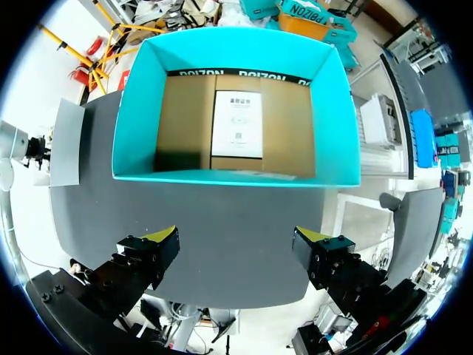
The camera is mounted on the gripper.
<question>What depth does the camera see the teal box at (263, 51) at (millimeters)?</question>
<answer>Approximately 246 mm.</answer>
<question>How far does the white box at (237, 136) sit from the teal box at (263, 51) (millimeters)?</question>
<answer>It comes to 204 mm.</answer>
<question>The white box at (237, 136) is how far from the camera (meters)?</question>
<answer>About 0.346 m from the camera.</answer>
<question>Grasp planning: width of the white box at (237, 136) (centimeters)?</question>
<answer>It measures about 11.1 cm.</answer>
